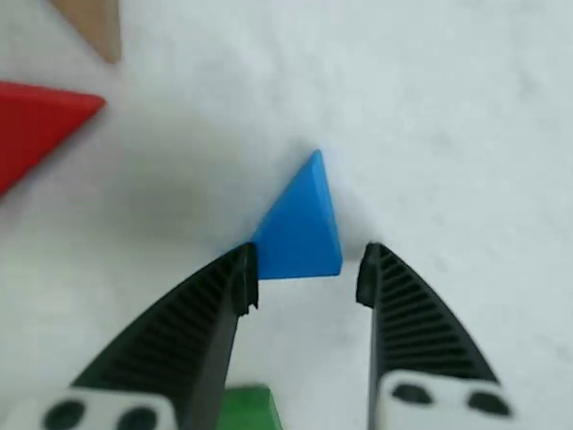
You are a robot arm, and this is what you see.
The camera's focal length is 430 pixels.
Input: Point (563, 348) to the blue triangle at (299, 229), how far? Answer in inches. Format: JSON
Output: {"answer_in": 3.4}
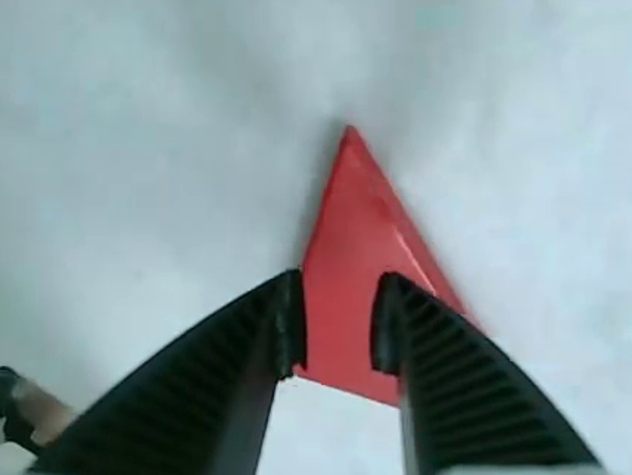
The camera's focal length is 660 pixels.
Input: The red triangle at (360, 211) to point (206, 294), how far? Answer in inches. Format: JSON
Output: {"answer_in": 2.0}
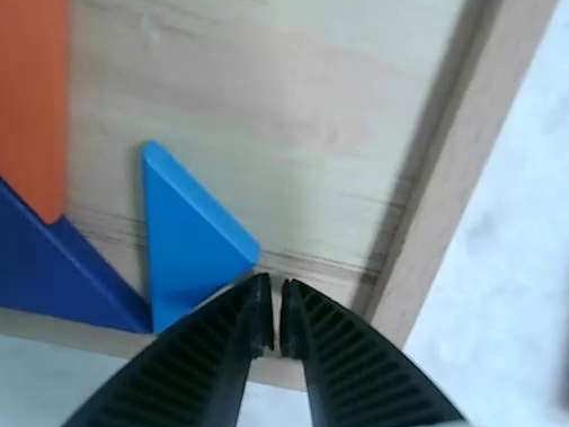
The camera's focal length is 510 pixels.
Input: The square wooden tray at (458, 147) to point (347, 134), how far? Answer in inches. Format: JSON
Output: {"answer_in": 0.9}
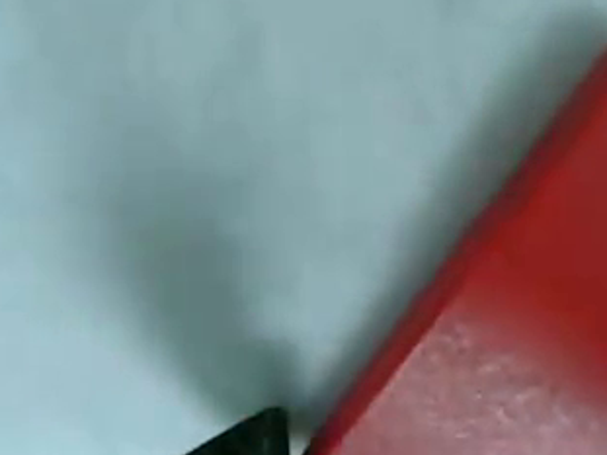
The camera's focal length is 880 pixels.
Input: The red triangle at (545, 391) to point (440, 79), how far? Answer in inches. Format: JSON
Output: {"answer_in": 1.5}
